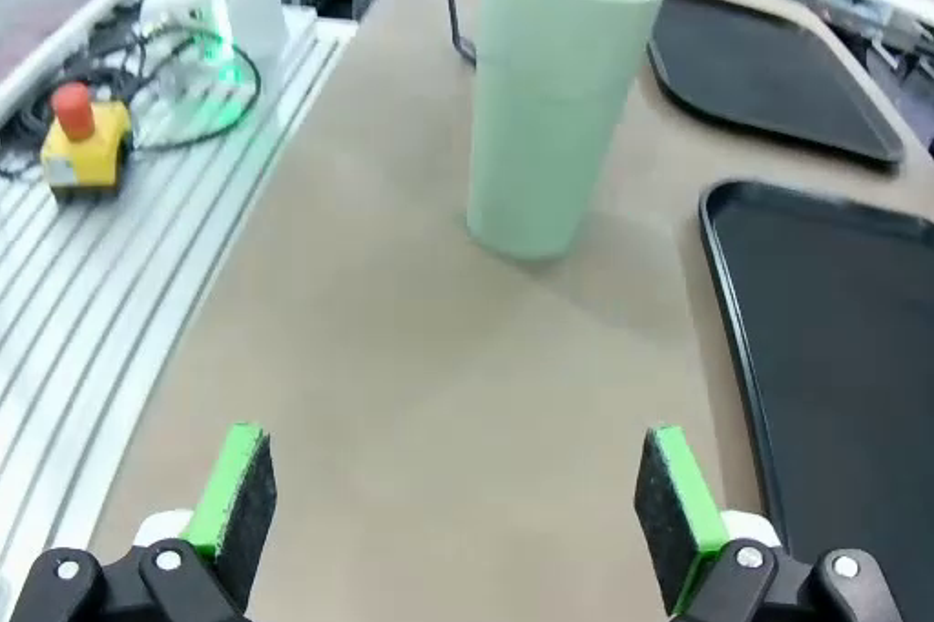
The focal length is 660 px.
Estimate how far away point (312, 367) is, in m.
0.305
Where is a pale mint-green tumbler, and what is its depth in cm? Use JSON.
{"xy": [568, 4], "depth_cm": 26.2}
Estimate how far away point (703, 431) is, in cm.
29.8
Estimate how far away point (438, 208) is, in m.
0.399
